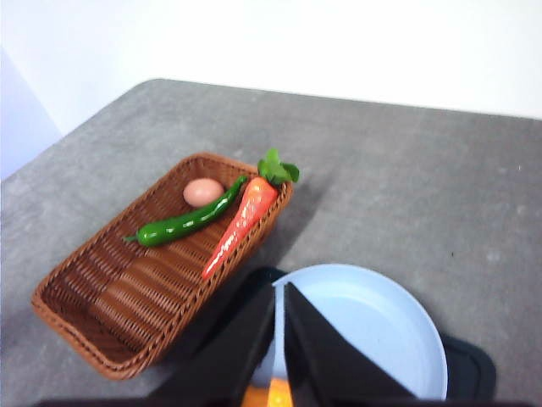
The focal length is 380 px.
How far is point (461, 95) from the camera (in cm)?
61.9
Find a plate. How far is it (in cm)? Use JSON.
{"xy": [375, 314], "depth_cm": 39.6}
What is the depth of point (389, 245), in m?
0.47
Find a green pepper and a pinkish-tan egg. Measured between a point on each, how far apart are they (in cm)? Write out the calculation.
Green pepper: pixel (161, 232), depth ≈ 49.1 cm
Pinkish-tan egg: pixel (201, 191), depth ≈ 52.4 cm
Difference in the image plane ≈ 7.1 cm
Depth difference = 52.4 - 49.1 = 3.3 cm
Distance = sqrt(difference in the image plane^2 + depth difference^2) = sqrt(7.1^2 + 3.3^2) = 7.8 cm
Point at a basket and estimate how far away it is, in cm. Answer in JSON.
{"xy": [119, 298], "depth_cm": 46.5}
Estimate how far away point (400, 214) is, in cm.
49.8
